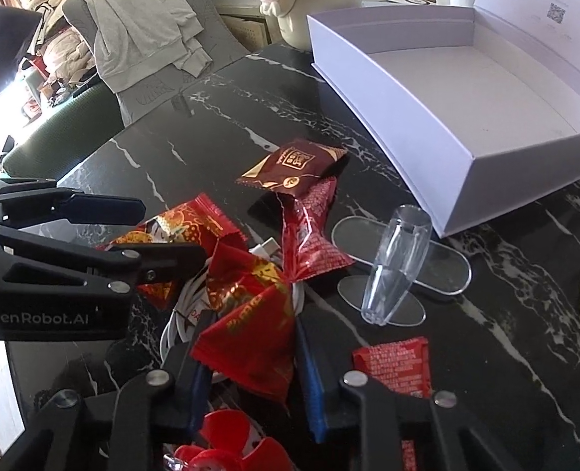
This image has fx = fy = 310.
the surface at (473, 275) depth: 14.2 centimeters.
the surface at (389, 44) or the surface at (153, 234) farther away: The surface at (389, 44).
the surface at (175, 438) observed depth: 6.0 centimeters.
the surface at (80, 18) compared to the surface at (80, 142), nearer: The surface at (80, 18).
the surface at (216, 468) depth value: 8.7 centimeters.
